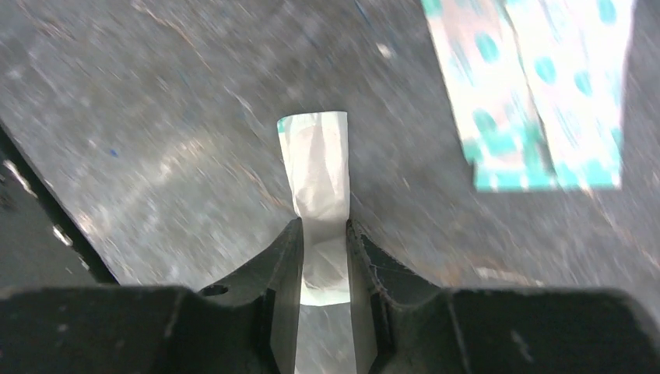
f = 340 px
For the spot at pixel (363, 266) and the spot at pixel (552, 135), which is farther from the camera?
The spot at pixel (552, 135)
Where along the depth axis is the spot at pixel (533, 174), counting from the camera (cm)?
Approx. 14.9 centimeters
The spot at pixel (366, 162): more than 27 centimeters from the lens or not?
No
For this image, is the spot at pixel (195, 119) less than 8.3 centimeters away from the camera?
No
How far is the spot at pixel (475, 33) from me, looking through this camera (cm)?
Approx. 14.1 centimeters
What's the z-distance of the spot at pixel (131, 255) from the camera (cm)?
Approx. 15.6 centimeters
